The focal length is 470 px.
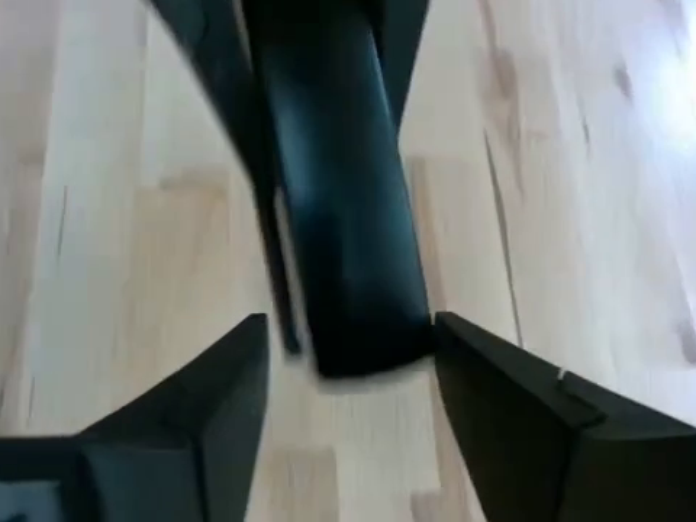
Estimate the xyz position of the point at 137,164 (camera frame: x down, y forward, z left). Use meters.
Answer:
(-0.047, 0.223, 0.103)

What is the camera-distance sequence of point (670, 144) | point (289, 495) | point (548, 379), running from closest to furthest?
point (548, 379)
point (289, 495)
point (670, 144)

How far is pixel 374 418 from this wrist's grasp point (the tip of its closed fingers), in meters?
0.109

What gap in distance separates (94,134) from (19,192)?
45 mm

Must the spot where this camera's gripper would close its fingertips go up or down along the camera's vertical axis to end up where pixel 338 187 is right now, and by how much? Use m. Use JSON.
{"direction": "up", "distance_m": 0.032}

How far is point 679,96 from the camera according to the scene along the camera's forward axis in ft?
0.876

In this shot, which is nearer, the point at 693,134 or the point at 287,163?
the point at 287,163

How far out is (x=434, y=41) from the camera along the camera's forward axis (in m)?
0.259

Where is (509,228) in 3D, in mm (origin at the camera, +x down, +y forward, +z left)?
(-16, 236, -79)

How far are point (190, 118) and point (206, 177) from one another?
3.4 cm

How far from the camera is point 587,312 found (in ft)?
0.754

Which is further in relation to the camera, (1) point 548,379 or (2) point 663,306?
(2) point 663,306

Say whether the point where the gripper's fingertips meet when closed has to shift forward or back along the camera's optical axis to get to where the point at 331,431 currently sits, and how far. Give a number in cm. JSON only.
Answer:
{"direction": "forward", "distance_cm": 9.3}

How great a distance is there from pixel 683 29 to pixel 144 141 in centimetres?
30.6

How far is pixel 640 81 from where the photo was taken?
26.7cm

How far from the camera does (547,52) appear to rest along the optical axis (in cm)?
26.5

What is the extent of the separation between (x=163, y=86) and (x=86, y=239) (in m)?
0.088

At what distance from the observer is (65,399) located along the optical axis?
0.634 ft

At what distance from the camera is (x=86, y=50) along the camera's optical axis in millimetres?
235

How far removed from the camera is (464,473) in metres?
0.205

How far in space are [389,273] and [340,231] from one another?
13mm

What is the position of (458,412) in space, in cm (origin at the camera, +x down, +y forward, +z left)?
(2.9, 9.3, -2.1)

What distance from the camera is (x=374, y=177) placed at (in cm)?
9.2

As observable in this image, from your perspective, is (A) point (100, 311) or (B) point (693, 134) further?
(B) point (693, 134)

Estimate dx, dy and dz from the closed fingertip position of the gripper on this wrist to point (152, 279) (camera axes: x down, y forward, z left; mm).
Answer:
(-9, 100, 92)

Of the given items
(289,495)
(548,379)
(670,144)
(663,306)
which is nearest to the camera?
(548,379)

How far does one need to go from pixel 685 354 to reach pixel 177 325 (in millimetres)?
235
